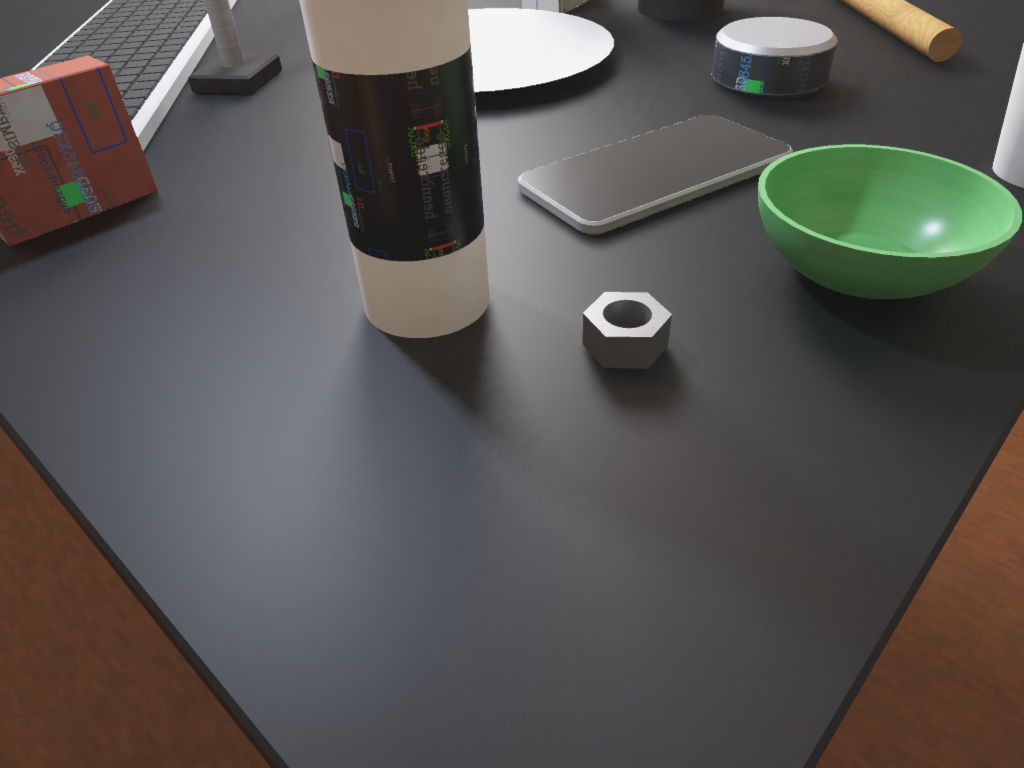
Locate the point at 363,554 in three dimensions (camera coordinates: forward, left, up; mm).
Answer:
(241, 49, -56)

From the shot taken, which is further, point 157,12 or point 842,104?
point 157,12

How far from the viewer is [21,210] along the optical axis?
40.5cm

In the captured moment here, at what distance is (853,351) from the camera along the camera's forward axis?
0.309 m

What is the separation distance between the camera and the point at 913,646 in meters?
1.059

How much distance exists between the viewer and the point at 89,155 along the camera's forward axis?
1.370 feet

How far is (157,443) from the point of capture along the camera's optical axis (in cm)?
28.5

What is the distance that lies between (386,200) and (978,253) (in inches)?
9.30

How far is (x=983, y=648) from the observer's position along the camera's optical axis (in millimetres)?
1052

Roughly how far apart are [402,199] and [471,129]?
0.128 feet

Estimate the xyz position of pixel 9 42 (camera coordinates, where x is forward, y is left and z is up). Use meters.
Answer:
(0.727, 0.501, 0.340)

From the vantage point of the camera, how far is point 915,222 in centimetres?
36.4

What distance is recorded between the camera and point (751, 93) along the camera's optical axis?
0.528m

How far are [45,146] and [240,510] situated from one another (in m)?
0.276

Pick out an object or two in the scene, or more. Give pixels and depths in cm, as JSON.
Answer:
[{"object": "bowl", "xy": [884, 218], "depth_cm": 37.2}, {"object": "nut", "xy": [626, 341], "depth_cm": 29.7}]

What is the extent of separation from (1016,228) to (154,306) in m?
0.389

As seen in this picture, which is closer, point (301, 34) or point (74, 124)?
point (74, 124)
